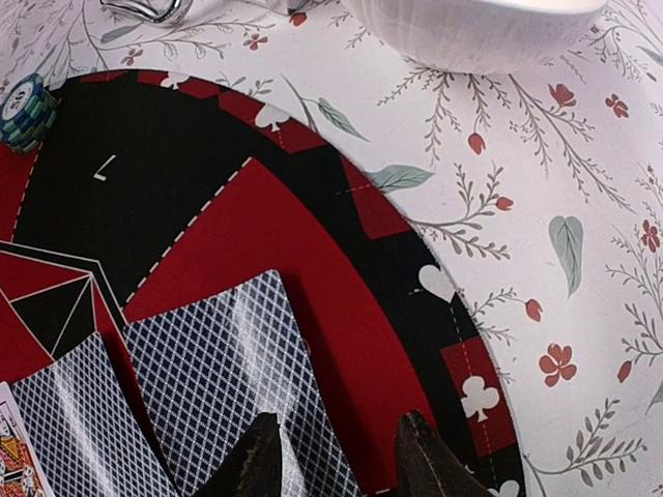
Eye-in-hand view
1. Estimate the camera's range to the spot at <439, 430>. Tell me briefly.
I'd estimate 102 mm.
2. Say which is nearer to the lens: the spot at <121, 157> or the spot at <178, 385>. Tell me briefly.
the spot at <178, 385>
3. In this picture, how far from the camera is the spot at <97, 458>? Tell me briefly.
Roughly 99 mm.
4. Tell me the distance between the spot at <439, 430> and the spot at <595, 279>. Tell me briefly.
Roughly 85 mm.
